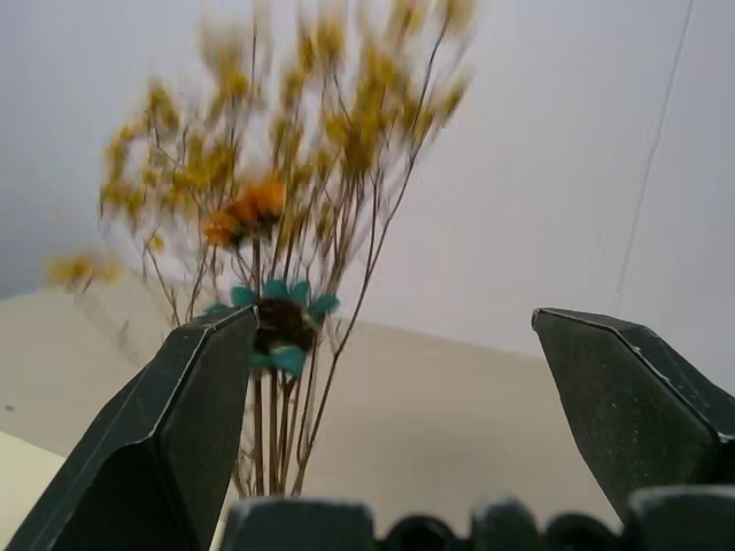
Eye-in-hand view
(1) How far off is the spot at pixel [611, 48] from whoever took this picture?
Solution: 48.9 cm
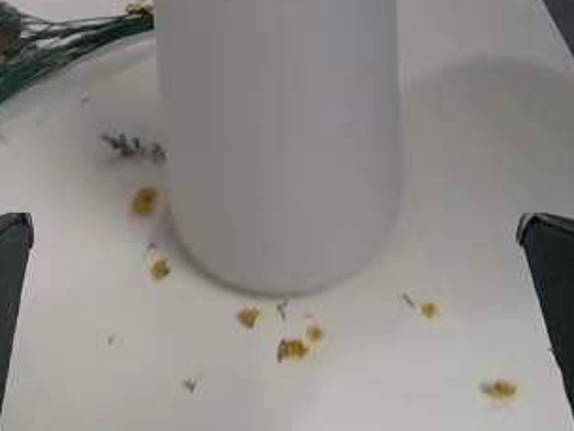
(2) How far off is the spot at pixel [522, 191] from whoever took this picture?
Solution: 26.9 cm
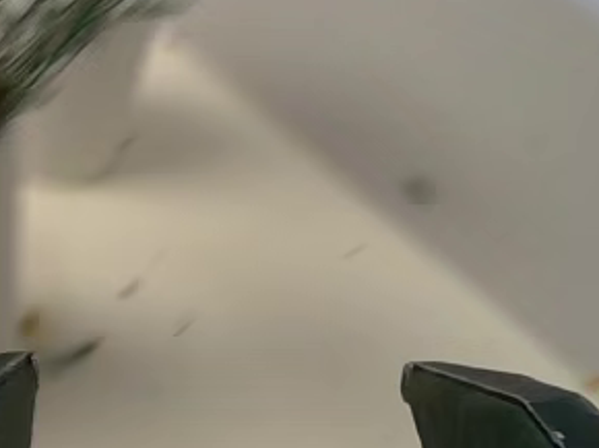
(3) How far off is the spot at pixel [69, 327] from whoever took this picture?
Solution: 34.6 cm
